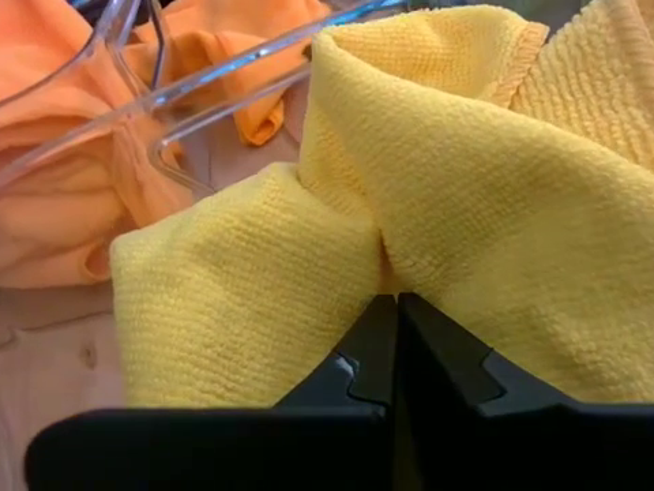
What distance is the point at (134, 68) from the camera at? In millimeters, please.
about 327 mm
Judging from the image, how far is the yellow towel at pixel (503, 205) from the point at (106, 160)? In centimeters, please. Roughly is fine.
about 18 cm
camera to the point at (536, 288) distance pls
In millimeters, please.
about 94 mm
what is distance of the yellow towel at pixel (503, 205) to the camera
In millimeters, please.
about 96 mm
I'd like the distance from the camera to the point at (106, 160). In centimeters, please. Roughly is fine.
about 21 cm
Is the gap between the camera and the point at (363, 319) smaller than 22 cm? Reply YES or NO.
YES
